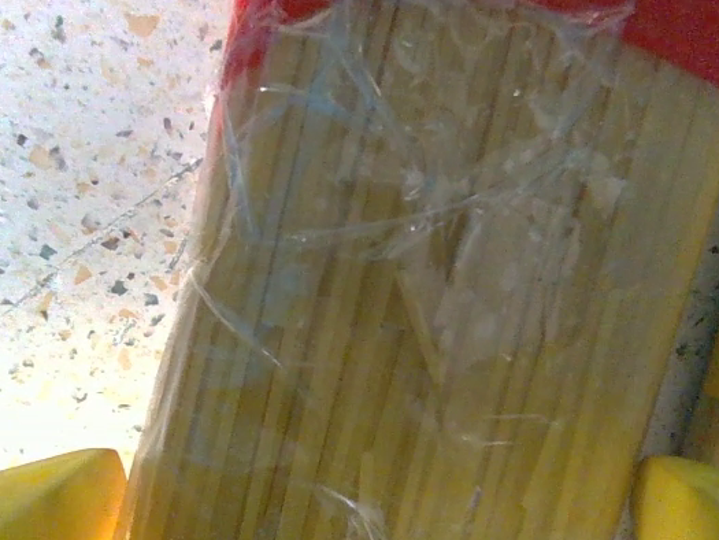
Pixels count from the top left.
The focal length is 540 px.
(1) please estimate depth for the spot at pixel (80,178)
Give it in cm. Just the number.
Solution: 9.7
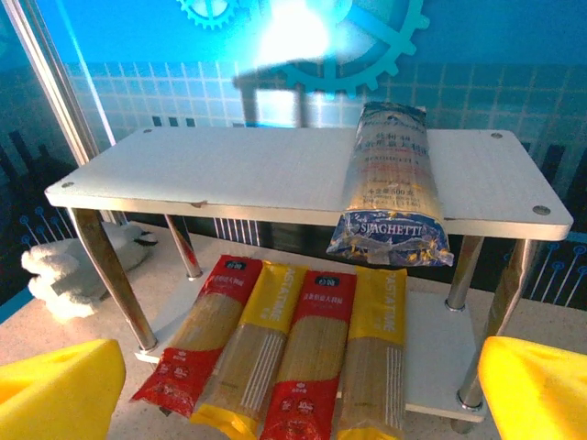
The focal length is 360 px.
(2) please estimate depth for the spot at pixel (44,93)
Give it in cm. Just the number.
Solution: 77.3
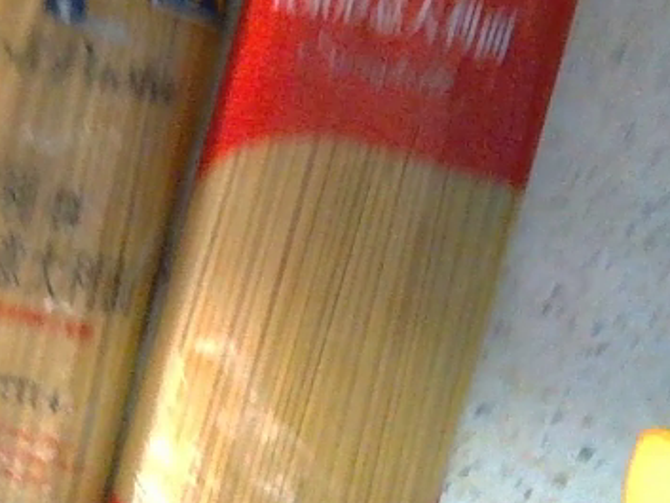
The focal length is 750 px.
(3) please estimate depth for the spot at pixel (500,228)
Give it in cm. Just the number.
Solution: 19.5
